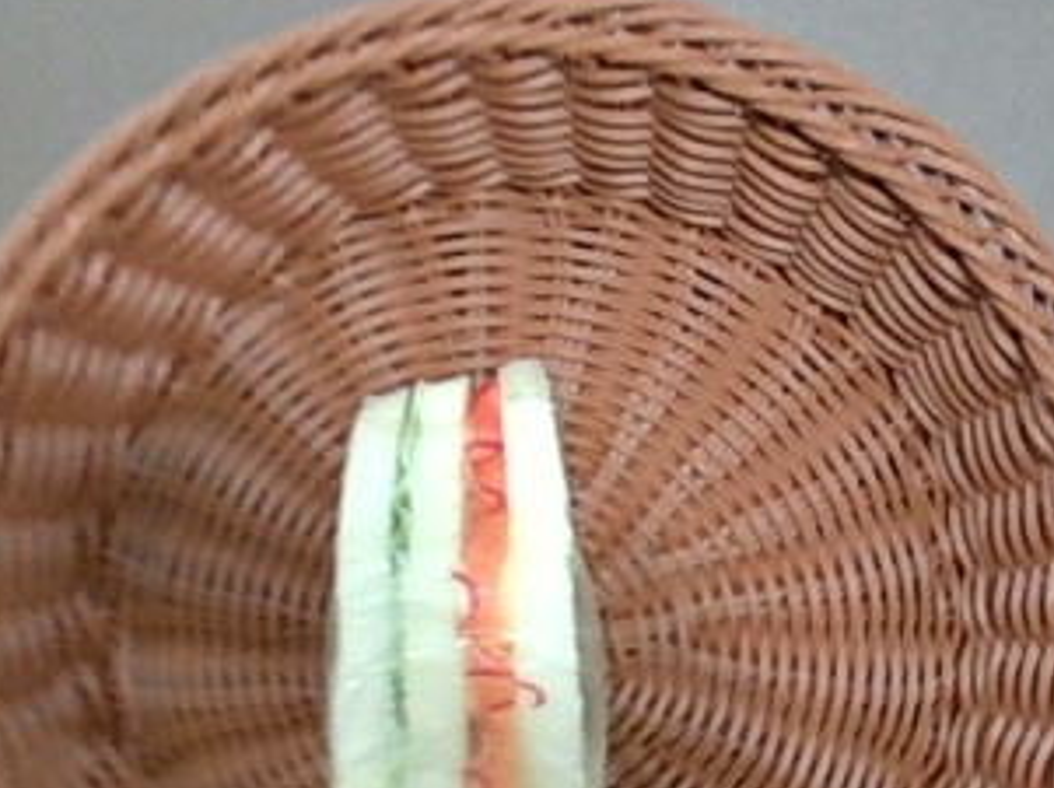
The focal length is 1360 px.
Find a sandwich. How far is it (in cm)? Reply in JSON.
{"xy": [467, 737], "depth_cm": 25.6}
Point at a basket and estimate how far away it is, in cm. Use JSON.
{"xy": [954, 397], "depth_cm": 31.7}
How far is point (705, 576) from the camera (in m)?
0.34
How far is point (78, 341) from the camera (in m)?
0.31
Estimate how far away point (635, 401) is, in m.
0.33
